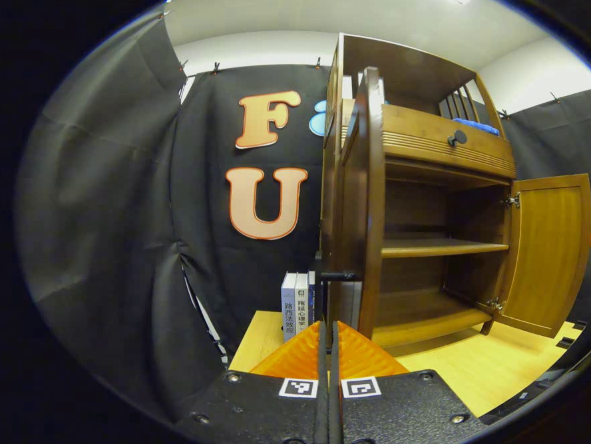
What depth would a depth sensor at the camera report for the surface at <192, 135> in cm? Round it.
About 81 cm
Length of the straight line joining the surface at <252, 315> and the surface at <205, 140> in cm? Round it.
About 94 cm
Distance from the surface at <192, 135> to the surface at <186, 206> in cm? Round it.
About 36 cm
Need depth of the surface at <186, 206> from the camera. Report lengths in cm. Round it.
About 82 cm
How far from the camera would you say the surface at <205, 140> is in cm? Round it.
About 84 cm
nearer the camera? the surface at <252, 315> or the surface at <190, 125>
The surface at <190, 125>
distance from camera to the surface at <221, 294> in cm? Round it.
About 93 cm
